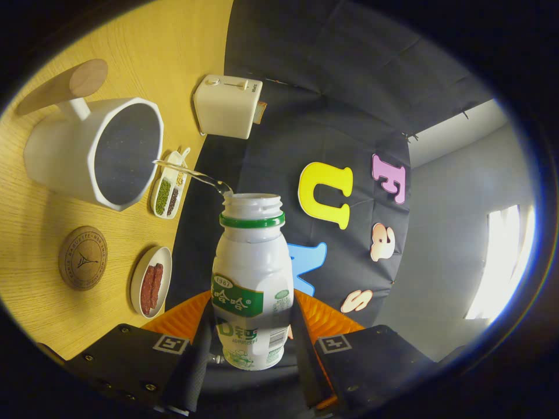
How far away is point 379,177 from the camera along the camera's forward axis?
3.348 feet

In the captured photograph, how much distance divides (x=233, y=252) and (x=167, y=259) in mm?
399

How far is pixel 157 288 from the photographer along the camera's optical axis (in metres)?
0.321

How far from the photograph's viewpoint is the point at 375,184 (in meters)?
1.000

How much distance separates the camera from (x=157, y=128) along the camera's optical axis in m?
0.115

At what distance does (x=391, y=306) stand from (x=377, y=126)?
1431 millimetres

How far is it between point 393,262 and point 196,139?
122.8 centimetres

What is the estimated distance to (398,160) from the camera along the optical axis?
43.81 inches

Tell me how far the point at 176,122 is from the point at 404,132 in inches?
62.19

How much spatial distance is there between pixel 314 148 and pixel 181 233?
29.70 inches

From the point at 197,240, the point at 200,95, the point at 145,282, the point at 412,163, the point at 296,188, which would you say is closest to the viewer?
the point at 145,282

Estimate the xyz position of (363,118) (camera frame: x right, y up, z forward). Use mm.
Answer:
(597, 717, 1087)

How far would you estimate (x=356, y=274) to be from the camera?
878 millimetres

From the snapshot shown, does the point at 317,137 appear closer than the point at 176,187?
No

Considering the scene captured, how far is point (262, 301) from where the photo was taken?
92mm

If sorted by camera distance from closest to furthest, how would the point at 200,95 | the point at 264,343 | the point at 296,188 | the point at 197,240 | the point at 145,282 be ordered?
the point at 264,343 < the point at 145,282 < the point at 200,95 < the point at 197,240 < the point at 296,188

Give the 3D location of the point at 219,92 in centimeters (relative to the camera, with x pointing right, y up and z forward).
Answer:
(-13.5, 33.7, 37.4)

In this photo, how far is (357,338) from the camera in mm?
64

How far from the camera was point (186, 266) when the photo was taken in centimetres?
65.0

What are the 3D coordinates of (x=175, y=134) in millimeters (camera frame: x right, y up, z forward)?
(-232, 202, 361)

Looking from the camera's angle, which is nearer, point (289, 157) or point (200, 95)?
point (200, 95)

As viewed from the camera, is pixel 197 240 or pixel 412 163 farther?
pixel 412 163

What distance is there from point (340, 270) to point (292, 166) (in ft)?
1.988
